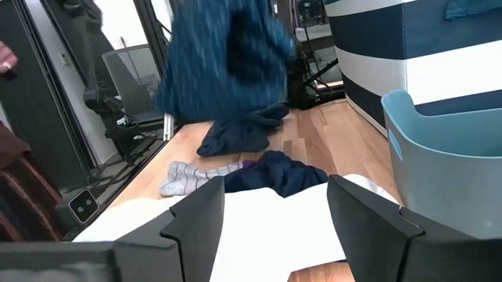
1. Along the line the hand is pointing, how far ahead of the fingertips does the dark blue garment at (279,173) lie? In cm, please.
19.8 cm
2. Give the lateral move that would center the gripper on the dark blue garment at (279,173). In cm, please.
right by 2.2 cm
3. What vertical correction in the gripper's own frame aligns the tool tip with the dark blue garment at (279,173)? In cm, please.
down by 9.8 cm
